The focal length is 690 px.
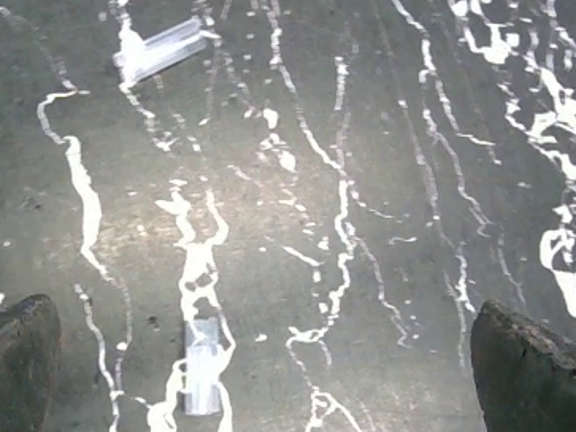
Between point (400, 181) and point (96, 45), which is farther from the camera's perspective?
point (400, 181)

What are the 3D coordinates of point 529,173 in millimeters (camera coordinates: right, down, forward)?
(125, -22, 357)

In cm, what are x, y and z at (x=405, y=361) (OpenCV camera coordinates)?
(5.5, 6.8, 32.2)

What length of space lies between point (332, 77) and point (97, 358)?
0.169 meters

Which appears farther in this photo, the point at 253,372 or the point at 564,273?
the point at 564,273

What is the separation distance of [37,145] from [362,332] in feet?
0.547

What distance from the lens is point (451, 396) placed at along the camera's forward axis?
32.7 cm

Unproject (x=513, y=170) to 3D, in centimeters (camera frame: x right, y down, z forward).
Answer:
(11.6, -2.3, 35.5)

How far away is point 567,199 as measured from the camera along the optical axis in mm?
362

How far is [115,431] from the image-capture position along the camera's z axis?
28.2cm

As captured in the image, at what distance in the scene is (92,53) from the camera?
0.303 m

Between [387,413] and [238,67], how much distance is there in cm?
17.5

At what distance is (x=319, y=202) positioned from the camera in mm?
323

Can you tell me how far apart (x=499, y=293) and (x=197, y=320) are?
0.151 m

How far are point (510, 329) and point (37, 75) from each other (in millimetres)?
239

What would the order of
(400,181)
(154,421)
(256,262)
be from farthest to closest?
(400,181) → (256,262) → (154,421)

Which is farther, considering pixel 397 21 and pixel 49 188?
pixel 397 21

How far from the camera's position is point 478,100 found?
355 mm

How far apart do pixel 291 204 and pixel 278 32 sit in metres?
0.083

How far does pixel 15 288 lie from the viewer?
279 millimetres

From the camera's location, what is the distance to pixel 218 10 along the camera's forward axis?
323mm

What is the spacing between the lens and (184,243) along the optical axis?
0.302 m

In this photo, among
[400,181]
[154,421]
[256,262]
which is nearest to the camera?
[154,421]
